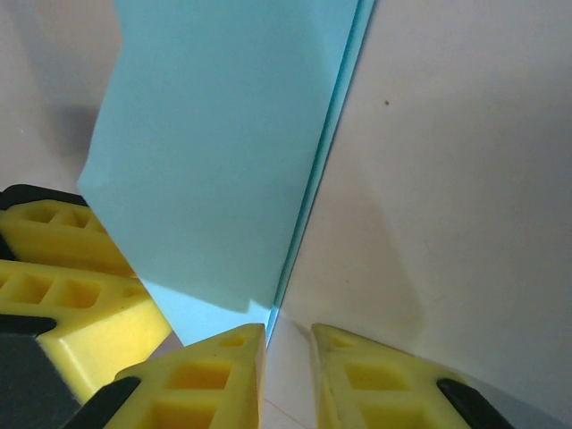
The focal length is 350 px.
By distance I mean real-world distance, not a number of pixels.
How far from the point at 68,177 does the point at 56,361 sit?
132 millimetres

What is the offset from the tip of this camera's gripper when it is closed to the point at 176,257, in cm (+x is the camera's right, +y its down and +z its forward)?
(-3.3, -2.1, 0.8)

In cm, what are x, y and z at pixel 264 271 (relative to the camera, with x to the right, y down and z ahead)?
(-0.5, 1.5, 9.4)

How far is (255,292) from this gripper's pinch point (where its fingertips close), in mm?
16

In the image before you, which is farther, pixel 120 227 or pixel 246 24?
pixel 120 227

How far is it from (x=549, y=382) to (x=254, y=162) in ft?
0.222

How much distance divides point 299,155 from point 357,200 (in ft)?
0.050

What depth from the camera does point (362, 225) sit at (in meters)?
0.070

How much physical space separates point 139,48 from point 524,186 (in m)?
0.093

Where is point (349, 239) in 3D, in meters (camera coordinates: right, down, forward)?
(0.014, 0.005, 0.074)

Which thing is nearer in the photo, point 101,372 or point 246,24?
point 246,24

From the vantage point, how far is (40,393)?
95 mm

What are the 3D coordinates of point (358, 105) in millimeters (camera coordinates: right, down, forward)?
(13, -19, 61)

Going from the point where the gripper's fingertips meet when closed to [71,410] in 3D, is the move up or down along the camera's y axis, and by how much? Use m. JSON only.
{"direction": "down", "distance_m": 0.023}

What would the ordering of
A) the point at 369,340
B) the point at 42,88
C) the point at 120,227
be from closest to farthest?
1. the point at 369,340
2. the point at 120,227
3. the point at 42,88

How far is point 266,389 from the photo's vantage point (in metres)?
0.124

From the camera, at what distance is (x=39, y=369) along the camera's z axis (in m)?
0.090

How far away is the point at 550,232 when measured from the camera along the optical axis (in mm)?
49

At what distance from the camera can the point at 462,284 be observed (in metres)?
0.060

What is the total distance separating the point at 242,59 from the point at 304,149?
0.023m

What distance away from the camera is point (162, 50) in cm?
8.6

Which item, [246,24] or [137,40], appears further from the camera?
[137,40]

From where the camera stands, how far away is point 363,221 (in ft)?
0.228

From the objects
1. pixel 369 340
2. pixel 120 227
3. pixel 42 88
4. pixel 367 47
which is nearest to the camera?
pixel 367 47

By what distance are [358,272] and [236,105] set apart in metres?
0.045

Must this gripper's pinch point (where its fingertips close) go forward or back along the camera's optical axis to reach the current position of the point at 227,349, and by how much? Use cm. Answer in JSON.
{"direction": "back", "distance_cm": 1.9}

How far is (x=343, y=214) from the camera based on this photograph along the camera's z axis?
0.238ft
